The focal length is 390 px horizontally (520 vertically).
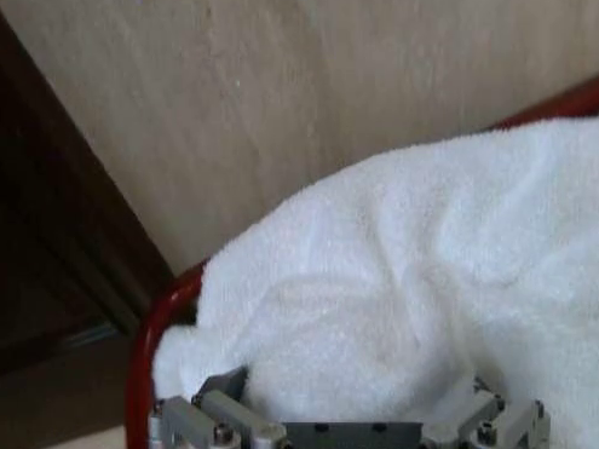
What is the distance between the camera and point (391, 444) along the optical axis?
134mm

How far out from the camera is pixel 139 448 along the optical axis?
217 millimetres

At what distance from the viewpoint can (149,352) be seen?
0.252 meters

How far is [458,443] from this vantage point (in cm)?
12.7

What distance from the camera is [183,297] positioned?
27.9 cm
